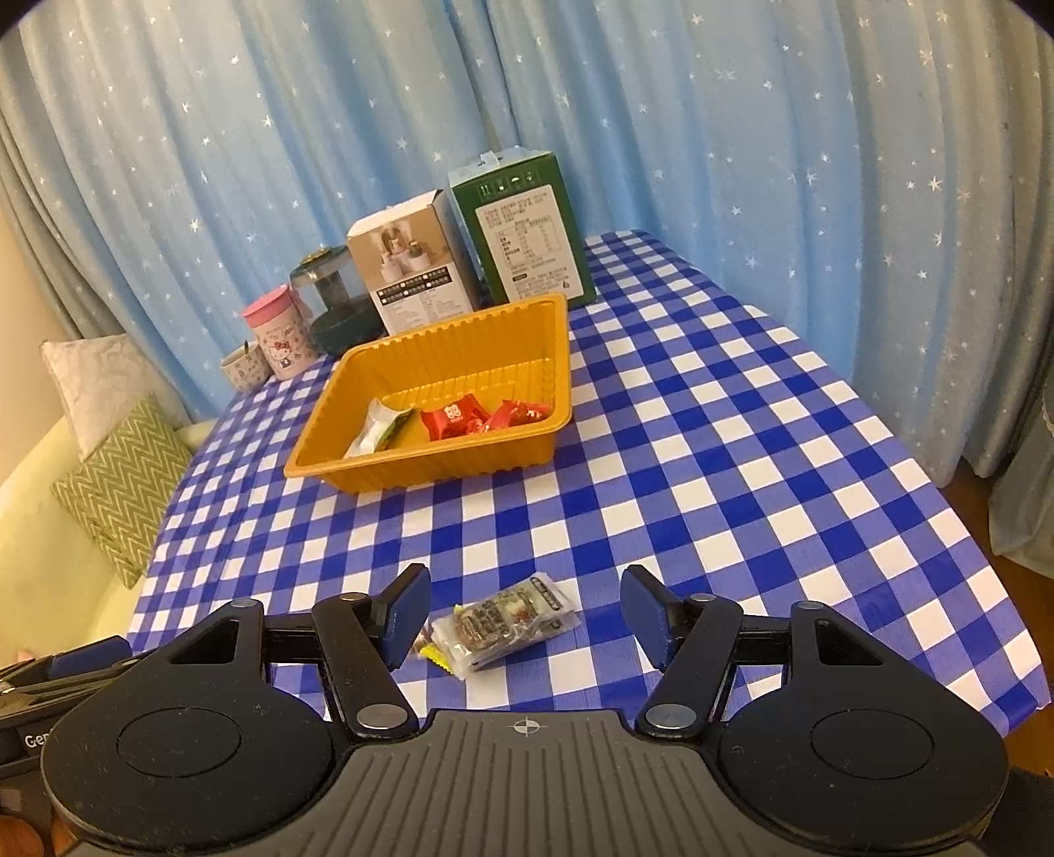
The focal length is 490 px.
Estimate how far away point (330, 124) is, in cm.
73.1
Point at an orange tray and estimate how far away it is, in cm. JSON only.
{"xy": [502, 352], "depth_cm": 53.9}
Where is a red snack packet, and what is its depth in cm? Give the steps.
Pixel: (462, 418)
Opposite edges: (427, 429), (483, 409)
Size in the image = √((483 − 427)² + (429 − 409)²) = 59 px
Actual size ≈ 5.8 cm
Depth = focal length × actual size ÷ size in the image = 490 × 5.8 ÷ 59 = 48.2 cm
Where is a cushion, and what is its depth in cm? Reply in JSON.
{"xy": [118, 495], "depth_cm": 97.6}
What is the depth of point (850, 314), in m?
0.893
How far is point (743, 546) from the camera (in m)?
0.306
